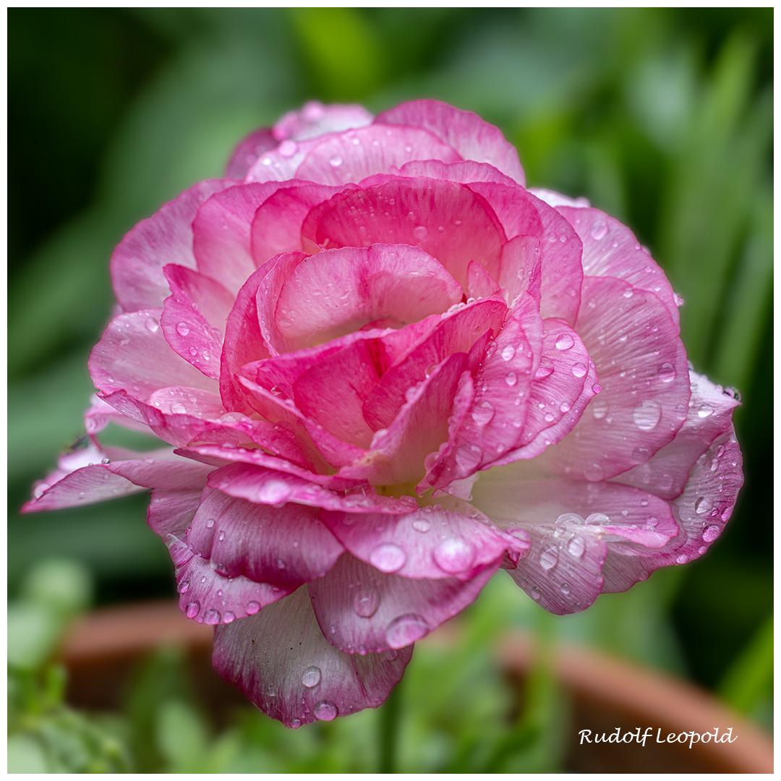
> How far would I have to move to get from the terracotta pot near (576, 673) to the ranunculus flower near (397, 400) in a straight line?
5.2 inches.
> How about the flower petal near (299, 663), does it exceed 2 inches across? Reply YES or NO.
NO.
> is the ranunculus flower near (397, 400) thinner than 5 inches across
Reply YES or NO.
YES.
